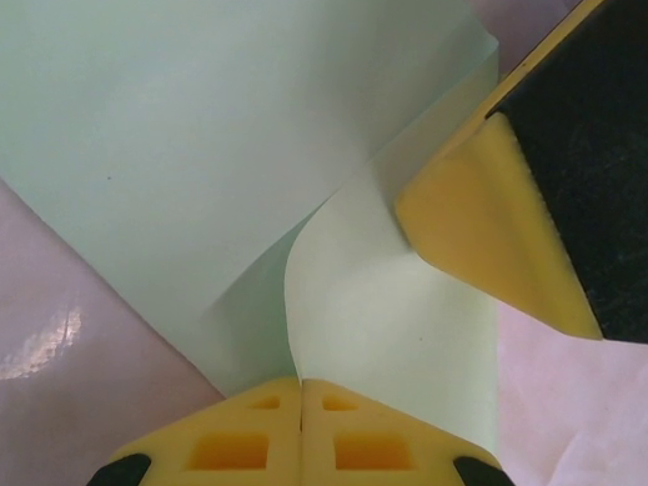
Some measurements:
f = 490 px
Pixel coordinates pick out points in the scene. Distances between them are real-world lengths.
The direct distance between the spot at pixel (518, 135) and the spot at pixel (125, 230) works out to sixty-five millimetres.
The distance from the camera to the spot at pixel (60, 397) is eighty-three millimetres.
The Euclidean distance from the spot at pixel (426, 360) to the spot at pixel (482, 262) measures thirty-six millimetres.
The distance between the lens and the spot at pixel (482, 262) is seventy-six millimetres.
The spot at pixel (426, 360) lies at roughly one hundred five millimetres from the camera.
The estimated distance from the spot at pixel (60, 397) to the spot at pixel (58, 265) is twenty-three millimetres.
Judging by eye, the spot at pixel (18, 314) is eighty-one millimetres from the camera.
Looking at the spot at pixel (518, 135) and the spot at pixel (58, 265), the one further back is the spot at pixel (58, 265).
